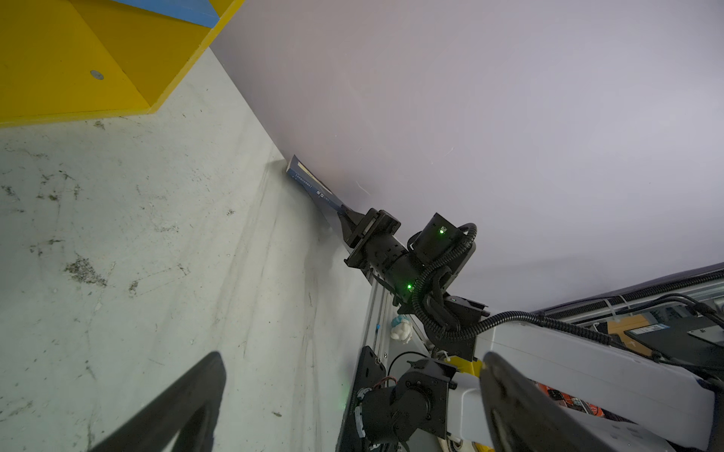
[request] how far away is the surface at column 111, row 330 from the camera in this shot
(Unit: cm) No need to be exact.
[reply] 20 centimeters, roughly.
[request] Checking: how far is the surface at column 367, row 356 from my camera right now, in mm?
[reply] Somewhere near 452 millimeters.
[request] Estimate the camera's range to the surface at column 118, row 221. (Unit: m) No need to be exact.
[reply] 0.23 meters from the camera.
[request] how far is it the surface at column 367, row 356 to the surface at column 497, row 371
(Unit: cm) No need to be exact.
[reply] Looks like 40 centimeters.
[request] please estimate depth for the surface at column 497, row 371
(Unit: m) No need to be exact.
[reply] Roughly 0.09 meters.
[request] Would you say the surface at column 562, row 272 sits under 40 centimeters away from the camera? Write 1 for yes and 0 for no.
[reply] 0
